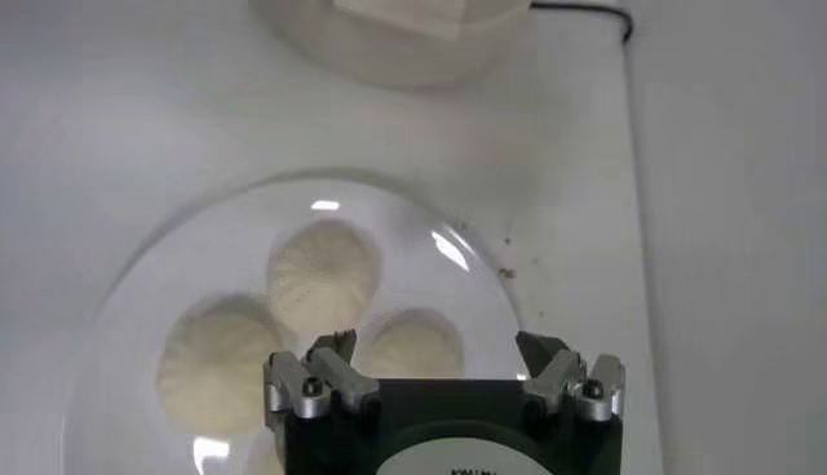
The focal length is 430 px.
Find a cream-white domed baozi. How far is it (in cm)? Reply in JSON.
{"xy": [319, 272], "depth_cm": 30.4}
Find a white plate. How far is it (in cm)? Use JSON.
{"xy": [202, 261], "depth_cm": 30.7}
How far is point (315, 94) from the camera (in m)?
0.377
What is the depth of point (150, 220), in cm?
32.0
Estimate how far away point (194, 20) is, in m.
0.368
